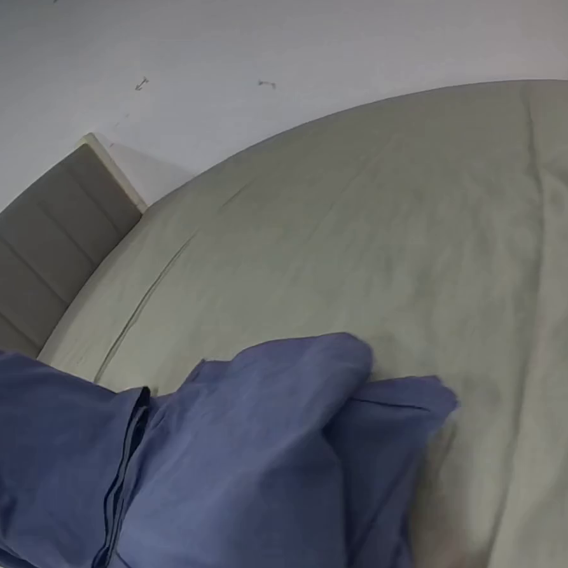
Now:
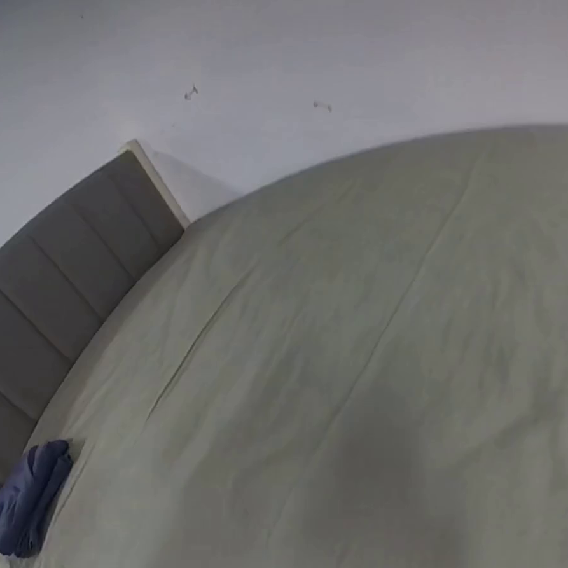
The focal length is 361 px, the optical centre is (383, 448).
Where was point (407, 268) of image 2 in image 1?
[321, 209]
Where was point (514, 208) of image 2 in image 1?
[429, 149]
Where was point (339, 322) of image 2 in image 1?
[258, 261]
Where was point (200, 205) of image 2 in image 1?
[156, 189]
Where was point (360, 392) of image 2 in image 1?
[266, 309]
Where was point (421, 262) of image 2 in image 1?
[334, 202]
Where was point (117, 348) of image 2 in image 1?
[79, 325]
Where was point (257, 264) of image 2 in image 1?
[199, 230]
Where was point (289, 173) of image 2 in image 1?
[238, 150]
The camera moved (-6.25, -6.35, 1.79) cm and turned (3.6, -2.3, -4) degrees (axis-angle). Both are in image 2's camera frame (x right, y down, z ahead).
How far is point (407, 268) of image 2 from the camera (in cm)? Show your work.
Match in image 1: (321, 209)
Lens distortion: too large to triangulate
Depth: about 35.1 cm
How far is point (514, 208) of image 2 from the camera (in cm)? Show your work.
Match in image 1: (429, 149)
Lens distortion: too large to triangulate
Depth: about 36.8 cm
